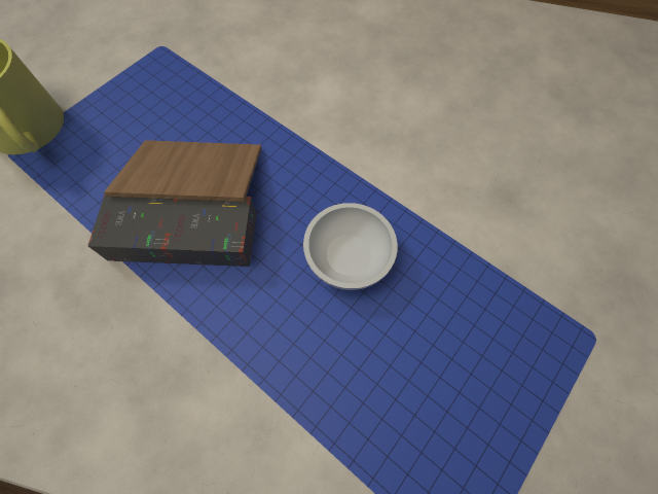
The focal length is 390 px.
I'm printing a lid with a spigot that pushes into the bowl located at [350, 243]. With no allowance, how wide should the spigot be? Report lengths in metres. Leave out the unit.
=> 0.073
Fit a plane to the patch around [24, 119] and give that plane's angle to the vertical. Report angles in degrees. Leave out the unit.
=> 0
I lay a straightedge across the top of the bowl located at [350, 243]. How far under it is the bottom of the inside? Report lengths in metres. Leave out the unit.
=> 0.024
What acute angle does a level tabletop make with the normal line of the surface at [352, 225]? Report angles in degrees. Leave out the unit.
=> 47
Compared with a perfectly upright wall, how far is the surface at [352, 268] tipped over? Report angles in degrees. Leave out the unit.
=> 90
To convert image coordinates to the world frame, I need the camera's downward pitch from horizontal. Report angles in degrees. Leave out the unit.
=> 66
